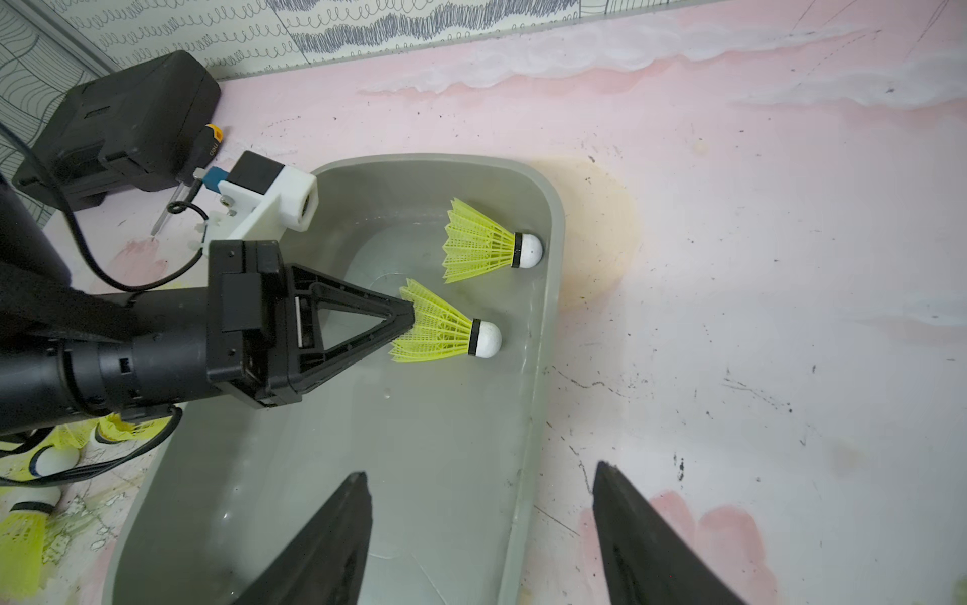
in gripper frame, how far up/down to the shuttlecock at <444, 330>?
The gripper should go 0.042m down.
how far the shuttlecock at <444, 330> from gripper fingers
The shuttlecock at <444, 330> is 0.154m away.
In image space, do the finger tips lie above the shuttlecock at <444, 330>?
No.
